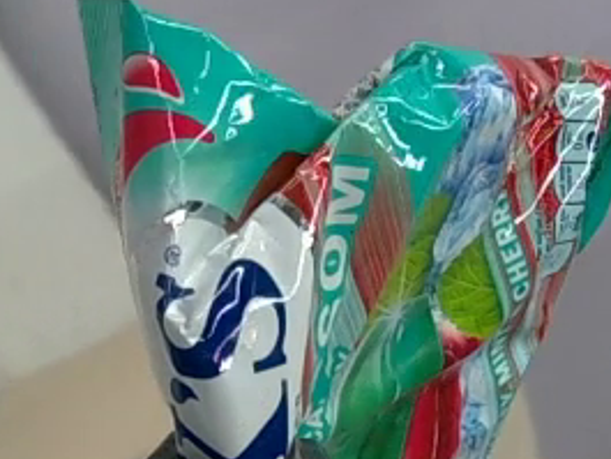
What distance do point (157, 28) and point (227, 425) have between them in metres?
0.05

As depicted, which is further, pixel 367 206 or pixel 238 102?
pixel 367 206

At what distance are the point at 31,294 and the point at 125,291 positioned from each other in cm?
11.8

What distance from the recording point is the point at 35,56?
868 millimetres

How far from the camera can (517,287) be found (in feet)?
0.68

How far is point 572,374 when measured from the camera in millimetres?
807

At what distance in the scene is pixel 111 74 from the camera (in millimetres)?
123

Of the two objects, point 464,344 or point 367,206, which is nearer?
point 367,206

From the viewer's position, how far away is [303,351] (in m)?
0.13

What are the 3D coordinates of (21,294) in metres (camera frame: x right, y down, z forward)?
(-0.211, 0.048, 0.668)

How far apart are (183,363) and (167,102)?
34 mm

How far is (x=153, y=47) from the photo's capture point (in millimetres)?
123

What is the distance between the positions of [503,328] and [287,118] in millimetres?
97

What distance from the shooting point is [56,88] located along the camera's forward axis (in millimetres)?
871

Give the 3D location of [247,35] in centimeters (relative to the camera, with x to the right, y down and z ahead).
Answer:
(-5.0, -16.5, 81.3)

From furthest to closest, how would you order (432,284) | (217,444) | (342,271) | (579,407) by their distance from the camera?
(579,407)
(432,284)
(342,271)
(217,444)

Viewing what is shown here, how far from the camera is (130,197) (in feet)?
0.39

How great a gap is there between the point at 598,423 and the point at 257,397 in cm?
75.7

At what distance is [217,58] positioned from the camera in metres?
0.13

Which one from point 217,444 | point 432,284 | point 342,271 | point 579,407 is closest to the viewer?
point 217,444

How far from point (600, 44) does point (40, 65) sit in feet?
1.63

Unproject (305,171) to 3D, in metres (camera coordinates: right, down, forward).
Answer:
(0.000, -0.008, 0.131)

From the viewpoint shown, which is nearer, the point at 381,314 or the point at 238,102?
the point at 238,102
